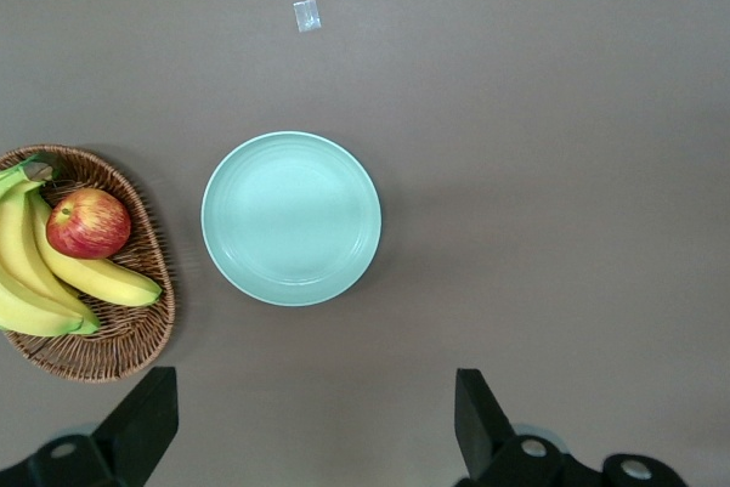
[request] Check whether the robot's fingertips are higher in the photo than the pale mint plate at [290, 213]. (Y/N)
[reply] N.
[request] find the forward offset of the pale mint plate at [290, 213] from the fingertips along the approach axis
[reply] Estimated 38cm.
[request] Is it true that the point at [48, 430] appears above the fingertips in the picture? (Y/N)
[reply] N.
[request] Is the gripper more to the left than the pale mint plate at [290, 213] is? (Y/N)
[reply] N.
